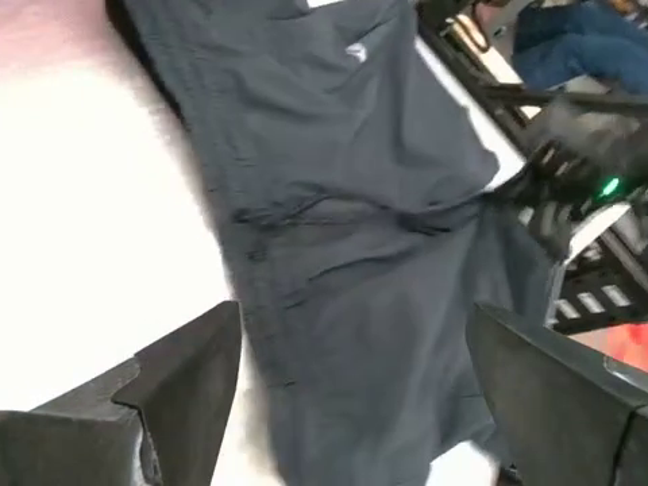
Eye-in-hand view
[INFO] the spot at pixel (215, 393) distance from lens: 0.084 m.
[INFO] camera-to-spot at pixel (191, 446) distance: 0.074 m.
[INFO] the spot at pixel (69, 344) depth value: 0.258 m.
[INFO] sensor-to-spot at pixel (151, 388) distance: 0.063 m.
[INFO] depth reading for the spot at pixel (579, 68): 2.311 m.
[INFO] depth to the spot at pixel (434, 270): 0.427 m.
